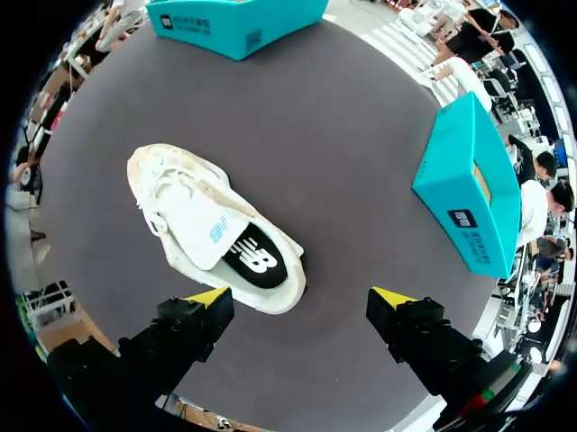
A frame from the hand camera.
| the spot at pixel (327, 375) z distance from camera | 28 cm |
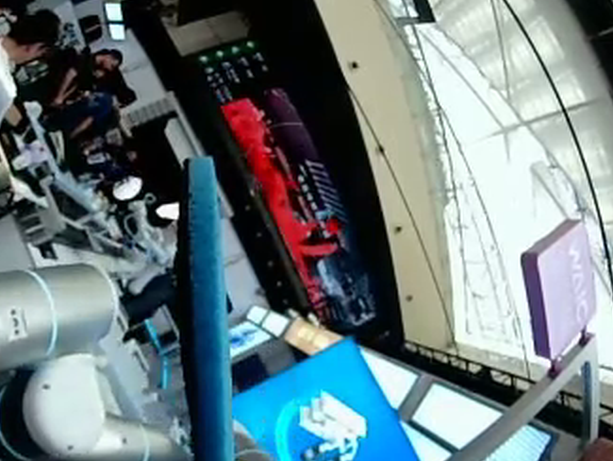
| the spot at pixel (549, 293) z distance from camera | 183 cm |
